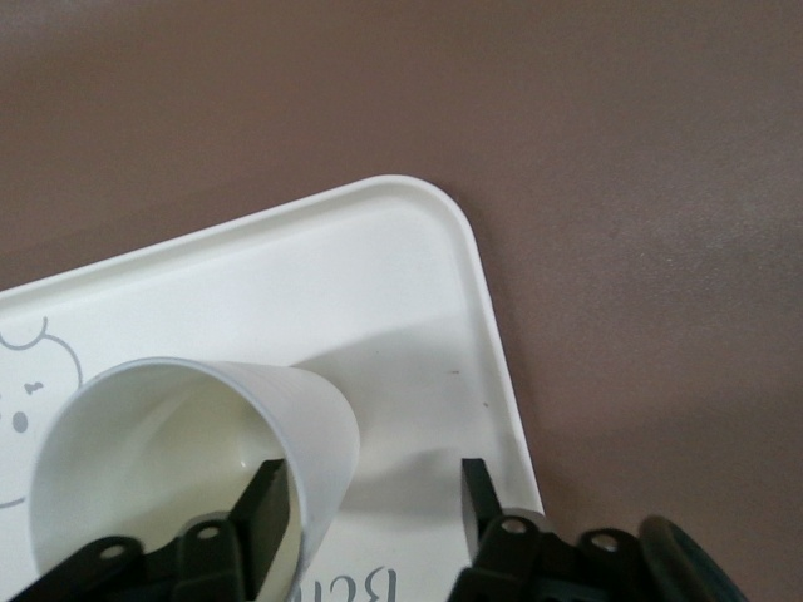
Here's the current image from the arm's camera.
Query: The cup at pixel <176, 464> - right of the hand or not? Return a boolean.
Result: False
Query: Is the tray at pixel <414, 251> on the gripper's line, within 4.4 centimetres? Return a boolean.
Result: False
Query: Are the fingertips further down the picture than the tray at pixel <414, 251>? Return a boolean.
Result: True.
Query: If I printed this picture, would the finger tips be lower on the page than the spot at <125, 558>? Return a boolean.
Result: False.
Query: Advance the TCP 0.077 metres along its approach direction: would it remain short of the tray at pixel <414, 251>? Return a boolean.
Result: False
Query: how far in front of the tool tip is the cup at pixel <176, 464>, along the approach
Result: 0.008 metres.
